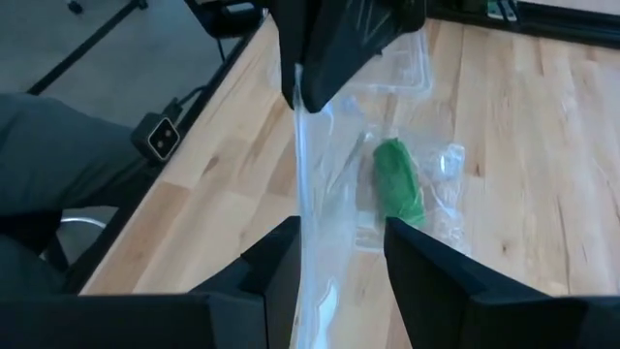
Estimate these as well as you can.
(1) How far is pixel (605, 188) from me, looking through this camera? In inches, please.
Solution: I'd estimate 15.3 inches.
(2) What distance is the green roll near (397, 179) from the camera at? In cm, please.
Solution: 35.5 centimeters or so.
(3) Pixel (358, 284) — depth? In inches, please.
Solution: About 13.0 inches.
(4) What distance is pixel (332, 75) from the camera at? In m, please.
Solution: Around 0.109 meters.
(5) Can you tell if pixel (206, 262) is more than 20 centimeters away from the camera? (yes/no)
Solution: yes
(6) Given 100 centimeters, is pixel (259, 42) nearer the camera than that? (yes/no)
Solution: yes
